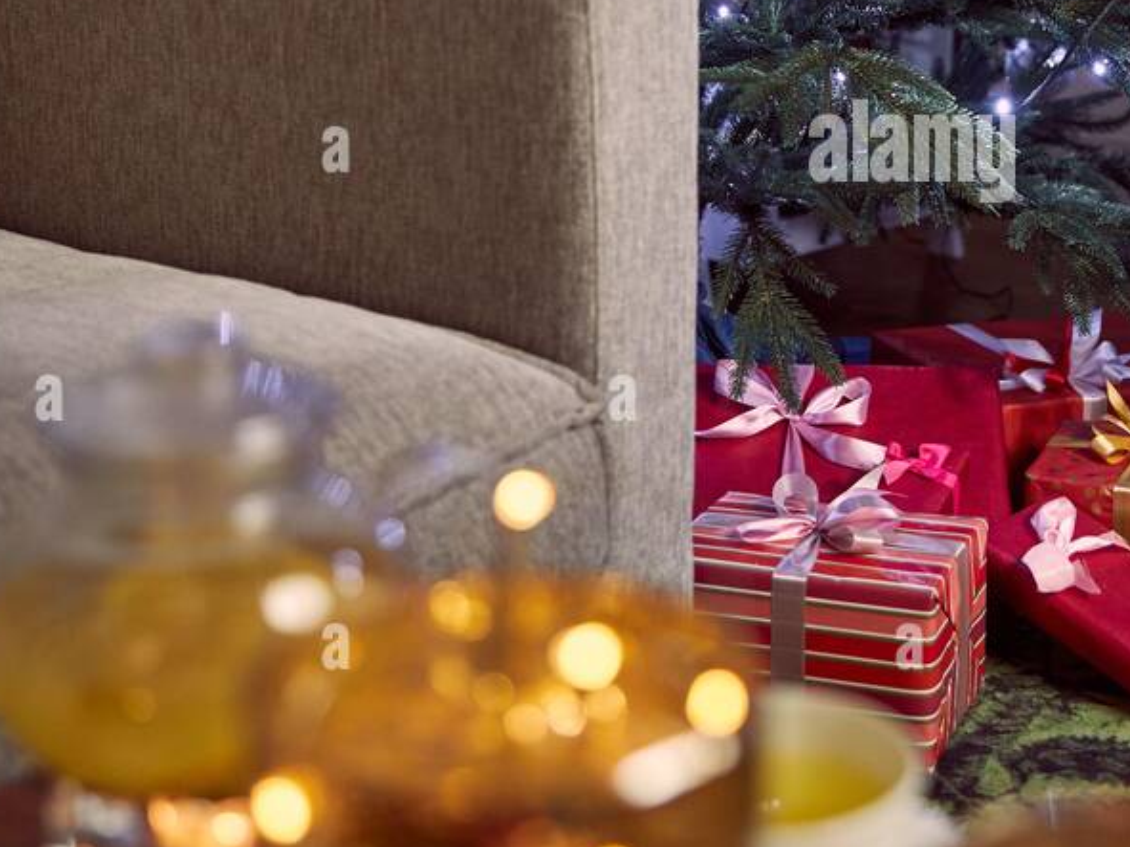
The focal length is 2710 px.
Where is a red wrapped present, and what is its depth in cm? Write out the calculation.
Pixel: (855, 436)
Edge pixels: (696, 425), (1002, 450)
Size in the image = sqrt((1002 - 696)^2 + (450 - 425)^2) = 307 px
Real size ≈ 25.0 cm
Depth = focal length * real size / size in the image = 2710 * 25.0 / 307 = 220.7 cm
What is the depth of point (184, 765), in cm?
116.5
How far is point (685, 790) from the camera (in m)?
1.219
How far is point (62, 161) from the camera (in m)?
1.970
